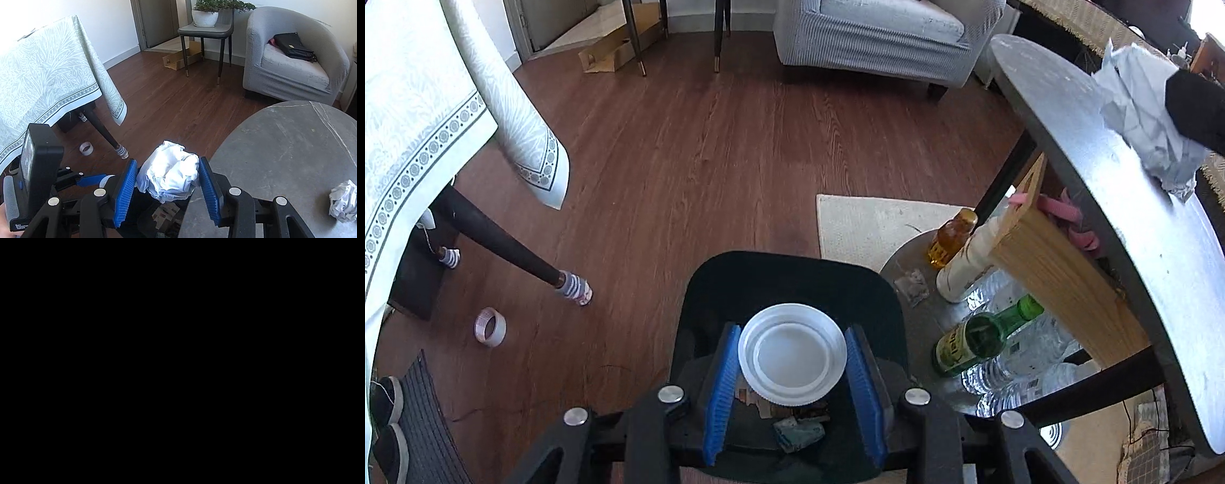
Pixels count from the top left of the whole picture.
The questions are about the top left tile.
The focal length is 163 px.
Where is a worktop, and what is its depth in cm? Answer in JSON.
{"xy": [286, 152], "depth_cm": 17.3}
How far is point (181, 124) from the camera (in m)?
0.98
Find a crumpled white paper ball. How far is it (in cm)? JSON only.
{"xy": [170, 174], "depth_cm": 9.9}
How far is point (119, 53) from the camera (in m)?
1.96
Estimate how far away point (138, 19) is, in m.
1.90
